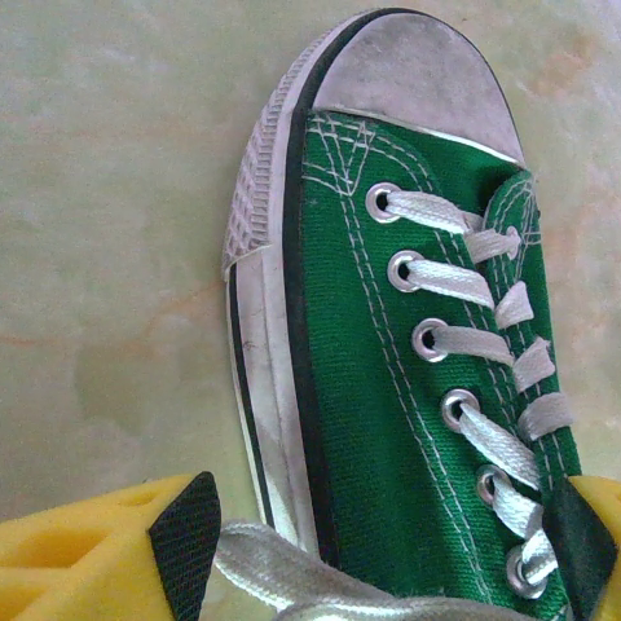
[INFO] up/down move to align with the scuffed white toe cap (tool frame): 0.063 m up
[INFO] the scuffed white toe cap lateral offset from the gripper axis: 0.005 m to the right
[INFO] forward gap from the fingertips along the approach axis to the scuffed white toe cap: 0.078 m
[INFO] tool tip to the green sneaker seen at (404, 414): 0.017 m
